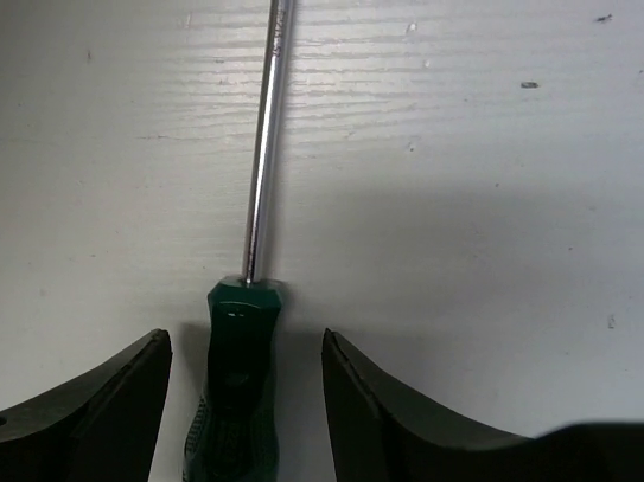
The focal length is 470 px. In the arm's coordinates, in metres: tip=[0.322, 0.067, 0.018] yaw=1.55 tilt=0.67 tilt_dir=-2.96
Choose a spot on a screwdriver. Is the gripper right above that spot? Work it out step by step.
Screwdriver: at (231, 443)
Going straight down, the gripper lands at: (245, 342)
Offset right in the picture: about 0.000 m
Offset up in the picture: about -0.025 m
Picture right, in the arm's axes = (cos(yaw), sin(yaw)) = (cos(1.55), sin(1.55)) = (0.021, 1.000)
Picture up, in the arm's axes = (-sin(yaw), cos(yaw)) = (-1.000, 0.021)
Move = offset right * picture right + offset up * picture up = 0.000 * (0.021, 1.000) + (-0.025) * (-1.000, 0.021) = (0.025, -0.001) m
New position = tip + move = (0.322, 0.067) + (0.025, -0.001) = (0.347, 0.066) m
Distance to move = sqrt(0.025^2 + (-0.001)^2) = 0.025 m
Lined up (within 0.02 m)? 0.025 >= 0.02, so no
